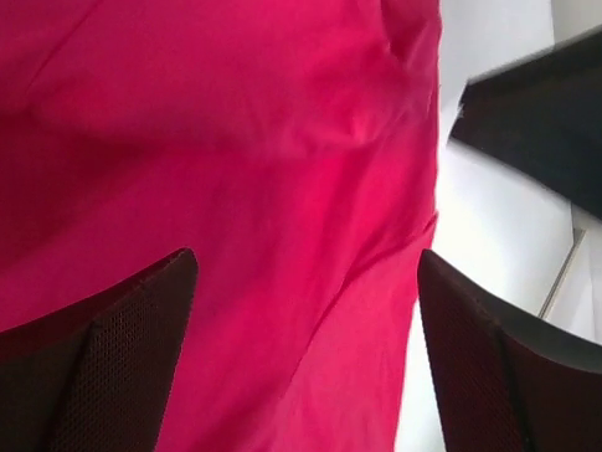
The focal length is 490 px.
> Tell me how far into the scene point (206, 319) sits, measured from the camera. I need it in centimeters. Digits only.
20.9
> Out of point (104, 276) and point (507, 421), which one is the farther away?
point (104, 276)
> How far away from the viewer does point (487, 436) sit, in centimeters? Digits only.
8.7
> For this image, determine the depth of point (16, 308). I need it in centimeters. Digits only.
15.5
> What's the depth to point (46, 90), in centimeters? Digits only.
14.6
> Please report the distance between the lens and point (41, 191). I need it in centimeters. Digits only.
15.7
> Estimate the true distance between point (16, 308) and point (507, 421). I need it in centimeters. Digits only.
14.3
